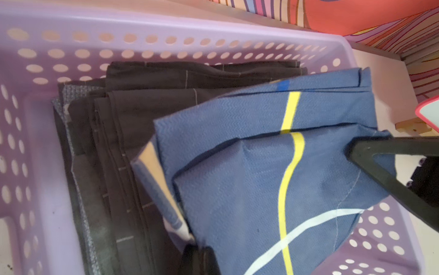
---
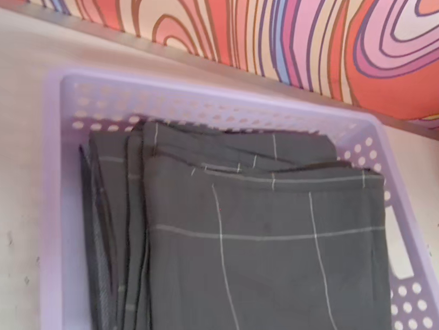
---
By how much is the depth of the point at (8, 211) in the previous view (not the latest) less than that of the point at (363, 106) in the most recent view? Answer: 49.2 cm
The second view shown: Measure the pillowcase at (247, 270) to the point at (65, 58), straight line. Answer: 25.2 cm
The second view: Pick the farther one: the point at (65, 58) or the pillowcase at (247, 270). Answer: the point at (65, 58)
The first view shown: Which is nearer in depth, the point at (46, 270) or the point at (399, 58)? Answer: the point at (46, 270)
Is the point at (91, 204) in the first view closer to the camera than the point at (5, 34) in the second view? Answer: yes
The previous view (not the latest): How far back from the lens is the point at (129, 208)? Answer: 12.8 cm
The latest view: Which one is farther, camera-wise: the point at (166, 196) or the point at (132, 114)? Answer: the point at (132, 114)
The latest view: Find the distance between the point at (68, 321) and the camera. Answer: 25.3 cm
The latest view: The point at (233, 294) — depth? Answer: 27.0 cm
